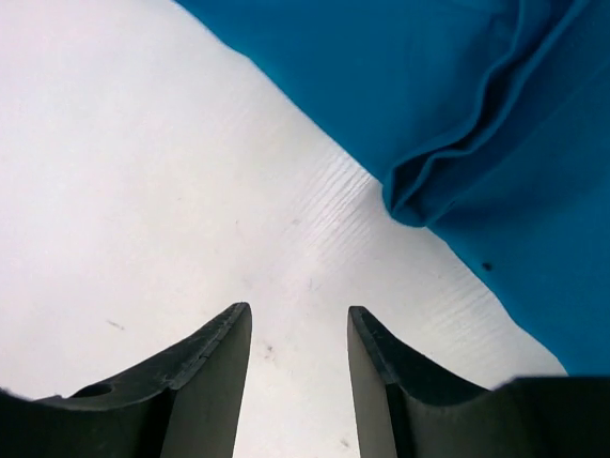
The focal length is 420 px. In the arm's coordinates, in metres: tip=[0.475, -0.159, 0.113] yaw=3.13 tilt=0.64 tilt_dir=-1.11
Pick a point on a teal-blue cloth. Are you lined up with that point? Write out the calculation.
Teal-blue cloth: pixel (502, 118)
Spot straight below the gripper: (358, 244)
Offset right in the picture ≈ 0.064 m
Offset up in the picture ≈ 0.066 m
Picture right, in the arm's axes = (cos(yaw), sin(yaw)) = (cos(3.13), sin(3.13)) = (-1.000, 0.012)
Picture up, in the arm's axes = (-sin(yaw), cos(yaw)) = (-0.012, -1.000)
Move = offset right * picture right + offset up * picture up = 0.064 * (-1.000, 0.012) + 0.066 * (-0.012, -1.000) = (-0.065, -0.065) m
Target = tip + move = (0.475, -0.159) + (-0.065, -0.065) = (0.410, -0.224) m
Distance to move = sqrt((-0.065)^2 + (-0.065)^2) = 0.092 m
Lined up (within 0.02 m)? 0.092 >= 0.02, so no
